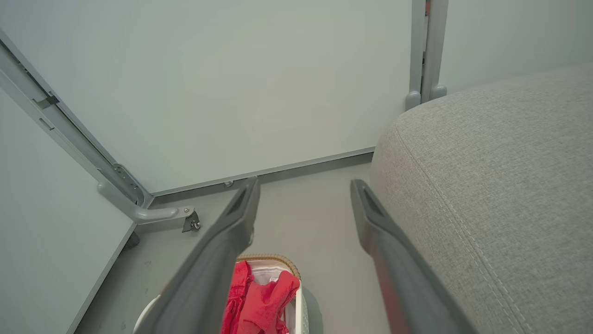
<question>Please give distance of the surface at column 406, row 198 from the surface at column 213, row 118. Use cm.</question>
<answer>approximately 55.3 cm</answer>
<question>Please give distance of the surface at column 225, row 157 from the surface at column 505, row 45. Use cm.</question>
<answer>approximately 81.1 cm</answer>
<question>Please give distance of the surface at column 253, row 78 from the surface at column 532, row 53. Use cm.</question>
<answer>approximately 70.0 cm</answer>
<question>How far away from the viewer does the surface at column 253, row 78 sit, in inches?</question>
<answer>approximately 22.8 in</answer>
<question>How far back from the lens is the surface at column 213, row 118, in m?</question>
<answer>approximately 0.649 m</answer>
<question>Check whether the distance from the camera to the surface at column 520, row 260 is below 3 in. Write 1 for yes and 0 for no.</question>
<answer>0</answer>
